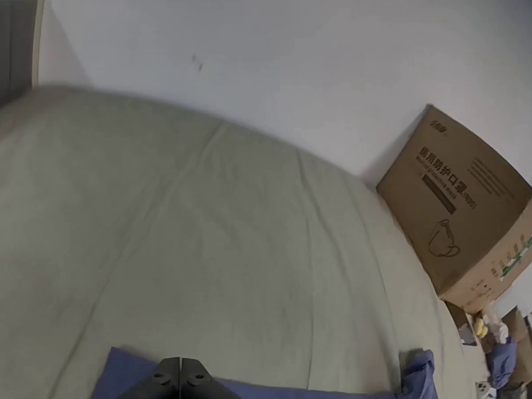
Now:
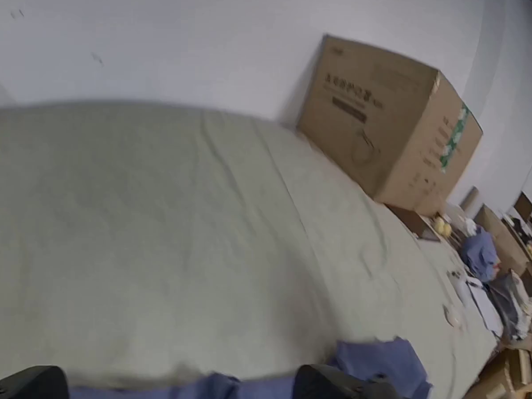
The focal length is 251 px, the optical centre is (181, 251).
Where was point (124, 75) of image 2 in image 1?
[222, 87]
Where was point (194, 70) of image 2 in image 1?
[297, 103]
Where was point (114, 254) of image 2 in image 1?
[235, 371]
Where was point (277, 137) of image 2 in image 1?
[367, 204]
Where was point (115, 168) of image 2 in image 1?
[224, 222]
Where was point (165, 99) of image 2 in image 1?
[258, 125]
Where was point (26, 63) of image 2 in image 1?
[113, 41]
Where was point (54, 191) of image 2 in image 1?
[151, 243]
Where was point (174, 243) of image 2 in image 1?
[296, 359]
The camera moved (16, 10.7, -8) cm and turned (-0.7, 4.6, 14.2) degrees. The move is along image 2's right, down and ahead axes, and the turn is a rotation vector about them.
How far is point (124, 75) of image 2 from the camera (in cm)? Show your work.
In image 1: (222, 87)
Lens distortion: too large to triangulate
Depth ~ 81.4 cm
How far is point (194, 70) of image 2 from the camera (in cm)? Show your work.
In image 1: (297, 103)
Lens distortion: too large to triangulate
Depth ~ 83.7 cm
